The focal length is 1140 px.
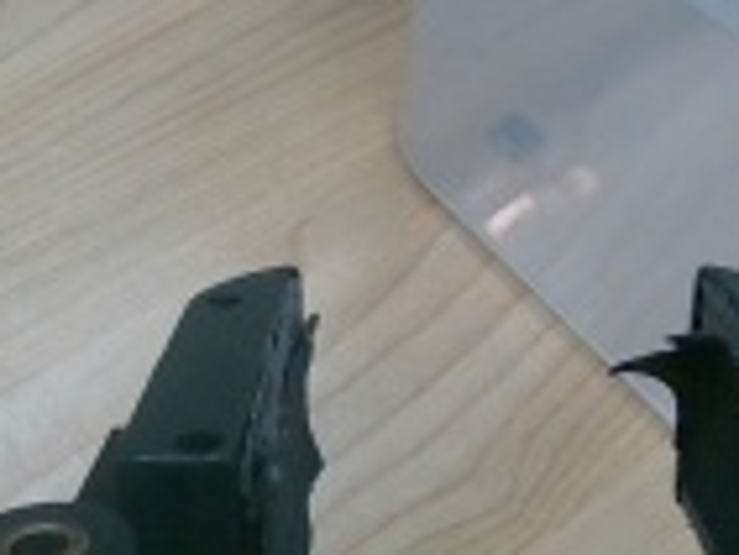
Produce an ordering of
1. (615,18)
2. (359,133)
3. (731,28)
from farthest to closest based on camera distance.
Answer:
(359,133) > (615,18) > (731,28)

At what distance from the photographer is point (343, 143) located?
10.32 inches

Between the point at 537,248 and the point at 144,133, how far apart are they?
0.299 ft

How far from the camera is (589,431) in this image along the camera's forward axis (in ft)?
0.738

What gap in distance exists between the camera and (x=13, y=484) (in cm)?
20.8

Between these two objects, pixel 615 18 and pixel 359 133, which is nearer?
pixel 615 18

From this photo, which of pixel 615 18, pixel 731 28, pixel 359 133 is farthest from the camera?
pixel 359 133

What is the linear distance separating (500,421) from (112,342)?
78 millimetres

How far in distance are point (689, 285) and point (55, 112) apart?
144mm

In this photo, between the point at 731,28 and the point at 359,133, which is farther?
the point at 359,133

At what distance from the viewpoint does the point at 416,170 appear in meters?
0.255

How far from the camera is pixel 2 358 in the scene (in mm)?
223

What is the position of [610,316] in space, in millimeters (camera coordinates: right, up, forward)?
(49, -8, 229)

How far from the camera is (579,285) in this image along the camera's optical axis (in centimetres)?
23.1

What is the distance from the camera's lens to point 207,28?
0.916ft

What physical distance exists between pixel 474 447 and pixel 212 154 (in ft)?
0.293

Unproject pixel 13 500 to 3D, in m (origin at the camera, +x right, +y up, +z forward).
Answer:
(-0.064, -0.041, 0.206)

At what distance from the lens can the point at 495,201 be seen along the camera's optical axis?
0.239 m

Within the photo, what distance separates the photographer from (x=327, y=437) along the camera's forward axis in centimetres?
21.9

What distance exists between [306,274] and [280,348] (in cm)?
14.2

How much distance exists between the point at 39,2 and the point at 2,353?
9.7 centimetres

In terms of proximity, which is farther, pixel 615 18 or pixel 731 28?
pixel 615 18

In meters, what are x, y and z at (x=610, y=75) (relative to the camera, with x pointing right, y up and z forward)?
(0.041, 0.033, 0.193)
